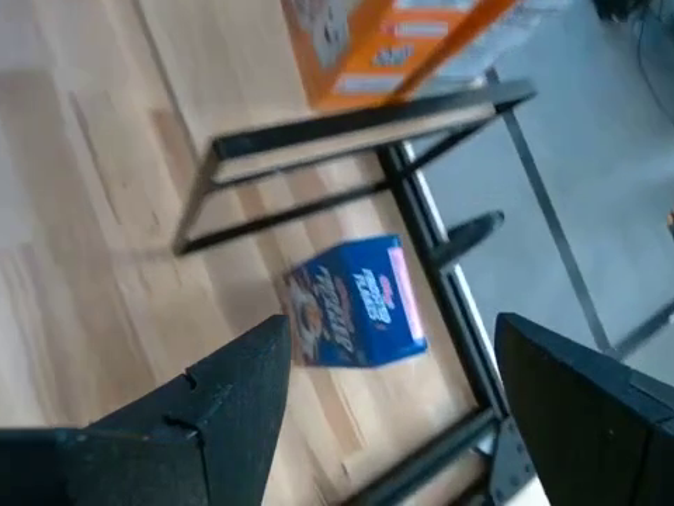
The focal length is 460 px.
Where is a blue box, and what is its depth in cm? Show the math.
Pixel: (351, 309)
Opposite edges: (334, 247), (365, 365)
Span in pixels = sqrt((365 - 334)^2 + (365 - 247)^2) = 122 px
Actual span: about 7.0 cm
Depth = focal length * actual span / span in pixels = 460 * 7.0 / 122 = 26.4 cm
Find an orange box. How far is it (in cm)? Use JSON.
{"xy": [364, 41], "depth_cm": 18.4}
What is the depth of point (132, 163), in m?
0.334
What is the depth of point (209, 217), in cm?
35.2
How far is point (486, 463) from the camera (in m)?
0.406
